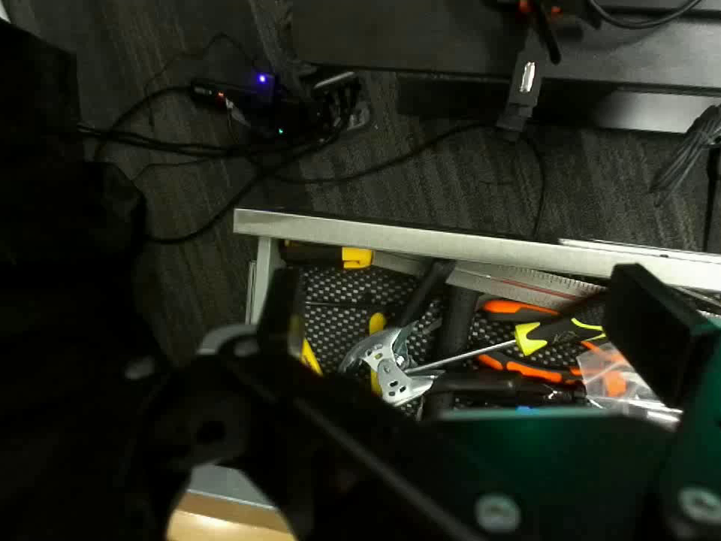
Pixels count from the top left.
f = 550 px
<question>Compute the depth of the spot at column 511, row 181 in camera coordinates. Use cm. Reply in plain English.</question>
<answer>The scene depth at the spot at column 511, row 181 is 114.2 cm.</answer>
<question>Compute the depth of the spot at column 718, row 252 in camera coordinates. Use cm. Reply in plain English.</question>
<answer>The scene depth at the spot at column 718, row 252 is 107.6 cm.</answer>
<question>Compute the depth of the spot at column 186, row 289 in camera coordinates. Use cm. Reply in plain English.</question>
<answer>The scene depth at the spot at column 186, row 289 is 133.3 cm.</answer>
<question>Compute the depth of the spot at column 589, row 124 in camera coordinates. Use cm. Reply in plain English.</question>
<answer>The scene depth at the spot at column 589, row 124 is 105.0 cm.</answer>
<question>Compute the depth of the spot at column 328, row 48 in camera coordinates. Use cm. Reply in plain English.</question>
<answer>The scene depth at the spot at column 328, row 48 is 43.1 cm.</answer>
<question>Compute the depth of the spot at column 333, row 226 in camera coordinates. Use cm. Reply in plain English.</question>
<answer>The scene depth at the spot at column 333, row 226 is 39.2 cm.</answer>
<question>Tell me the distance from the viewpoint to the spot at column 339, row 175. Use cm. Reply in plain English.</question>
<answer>Looking through the camera, the spot at column 339, row 175 is about 121.7 cm away.</answer>
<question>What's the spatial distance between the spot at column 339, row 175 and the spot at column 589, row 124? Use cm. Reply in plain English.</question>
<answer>The real-world distance between the spot at column 339, row 175 and the spot at column 589, row 124 is approximately 52.0 cm.</answer>
